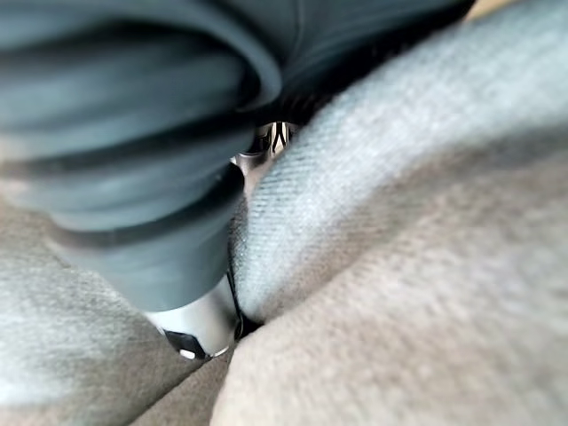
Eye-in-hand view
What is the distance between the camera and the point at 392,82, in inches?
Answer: 2.4 in
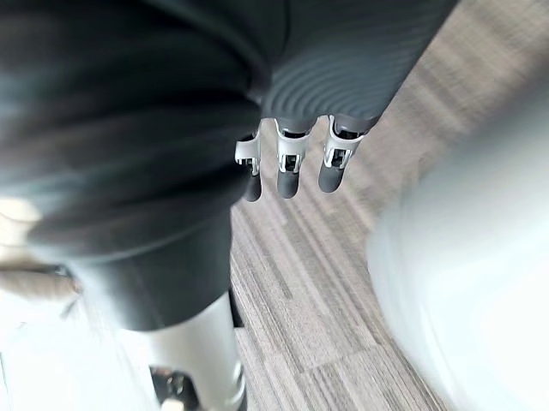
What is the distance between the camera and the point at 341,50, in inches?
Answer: 2.7 in
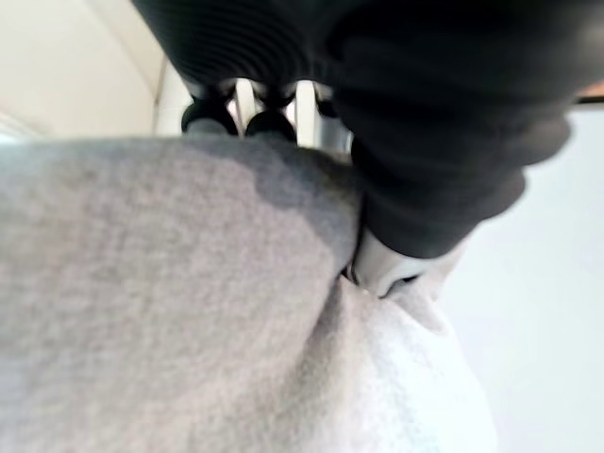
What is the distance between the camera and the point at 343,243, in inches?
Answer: 3.1 in
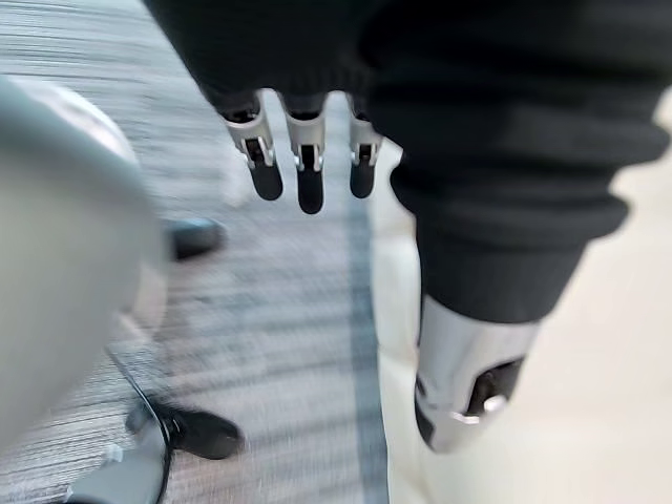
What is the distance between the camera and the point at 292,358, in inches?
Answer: 24.1 in
